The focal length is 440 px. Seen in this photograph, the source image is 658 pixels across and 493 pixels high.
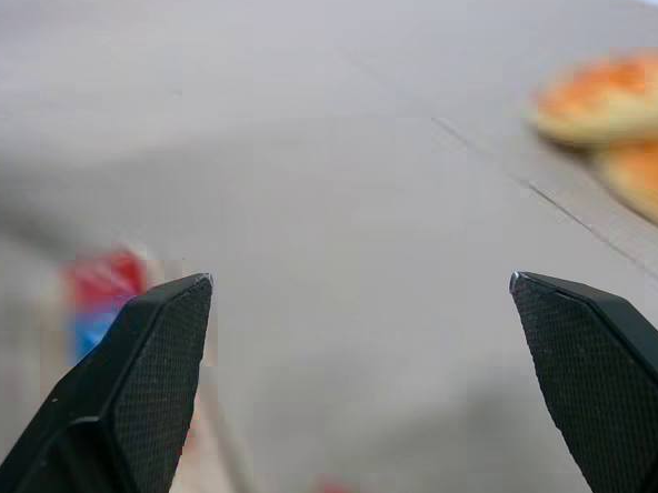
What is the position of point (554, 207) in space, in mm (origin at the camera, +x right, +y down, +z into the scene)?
(126, -22, 247)

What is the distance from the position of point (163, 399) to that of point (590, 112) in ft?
0.92

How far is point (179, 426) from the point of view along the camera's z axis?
78 millimetres

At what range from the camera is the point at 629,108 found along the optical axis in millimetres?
249

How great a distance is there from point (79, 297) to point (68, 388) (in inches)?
6.12

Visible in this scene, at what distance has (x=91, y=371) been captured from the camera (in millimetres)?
62

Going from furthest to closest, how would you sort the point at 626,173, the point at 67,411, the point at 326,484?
the point at 626,173 → the point at 326,484 → the point at 67,411

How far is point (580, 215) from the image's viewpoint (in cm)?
24.2

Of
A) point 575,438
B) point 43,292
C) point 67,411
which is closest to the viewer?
point 67,411

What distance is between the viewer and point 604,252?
224 millimetres

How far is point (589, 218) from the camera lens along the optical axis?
0.793ft

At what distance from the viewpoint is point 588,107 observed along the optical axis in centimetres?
26.2

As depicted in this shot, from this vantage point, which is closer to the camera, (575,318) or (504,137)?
(575,318)

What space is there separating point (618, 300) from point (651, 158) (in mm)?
228

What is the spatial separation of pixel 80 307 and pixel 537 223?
230mm

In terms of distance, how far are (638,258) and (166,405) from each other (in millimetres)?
238

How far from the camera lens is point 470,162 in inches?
10.69

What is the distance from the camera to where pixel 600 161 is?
271 millimetres

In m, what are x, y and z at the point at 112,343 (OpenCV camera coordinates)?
(-0.033, 0.015, 0.066)

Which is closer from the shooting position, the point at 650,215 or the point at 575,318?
the point at 575,318

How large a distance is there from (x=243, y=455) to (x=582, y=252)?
0.615 ft

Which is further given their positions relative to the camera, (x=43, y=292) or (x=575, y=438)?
(x=43, y=292)

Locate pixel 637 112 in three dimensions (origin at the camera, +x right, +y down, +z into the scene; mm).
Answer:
(173, -75, 247)
